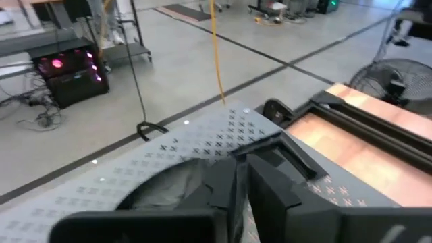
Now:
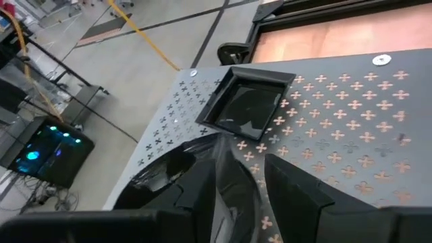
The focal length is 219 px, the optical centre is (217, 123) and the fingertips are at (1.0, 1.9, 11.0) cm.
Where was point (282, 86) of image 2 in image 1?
[310, 174]
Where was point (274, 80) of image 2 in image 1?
[306, 165]
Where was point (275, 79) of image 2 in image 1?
[307, 165]
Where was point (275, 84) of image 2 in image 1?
[306, 167]
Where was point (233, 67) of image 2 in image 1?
[282, 132]
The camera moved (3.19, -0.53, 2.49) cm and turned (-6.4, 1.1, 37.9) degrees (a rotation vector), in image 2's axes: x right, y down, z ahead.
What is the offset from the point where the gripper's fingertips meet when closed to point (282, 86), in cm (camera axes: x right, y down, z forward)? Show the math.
In image 1: (310, 174)
Lens distortion: small
Corrected for the turn = (310, 174) rotated by (6.4, -1.1, -37.9) degrees = (309, 85)
Disparity in x = 309 - 282 = 27 px
Pixels from centre = 309 - 217 = 92 px
Depth = (focal length * move right - pixels from centre * move ahead) / disparity = (219 * 3.19 - 92 * 2.49) / 27 = (698.61 - 229.08) / 27 = 469.53 / 27 = 17.4 cm
Right of the camera = (x - centre x) * depth / focal length = (282 - 217) * 17.4 / 219 = 5.2 cm
Down from the camera = (y - centre y) * depth / focal length = (86 - 123) * 17.4 / 219 = -2.9 cm
Offset = (right, down, depth) - fingertips = (5.2, -2.9, 17.4) - (1.0, 1.9, 11.0) = (4.2, -4.8, 6.4) cm
Between the fingers? no
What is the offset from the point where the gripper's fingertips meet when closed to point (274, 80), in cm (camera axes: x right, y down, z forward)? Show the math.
In image 1: (306, 165)
Lens distortion: small
Corrected for the turn = (306, 165) rotated by (6.4, -1.1, -37.9) degrees = (301, 80)
Disparity in x = 301 - 274 = 27 px
Pixels from centre = 301 - 217 = 84 px
Depth = (focal length * move right - pixels from centre * move ahead) / disparity = (219 * 3.19 - 84 * 2.49) / 27 = (698.61 - 209.16) / 27 = 489.45 / 27 = 18.1 cm
Right of the camera = (x - centre x) * depth / focal length = (274 - 217) * 18.1 / 219 = 4.7 cm
Down from the camera = (y - centre y) * depth / focal length = (80 - 123) * 18.1 / 219 = -3.6 cm
Offset = (right, down, depth) - fingertips = (4.7, -3.6, 18.1) - (1.0, 1.9, 11.0) = (3.7, -5.5, 7.1) cm
Between the fingers? no
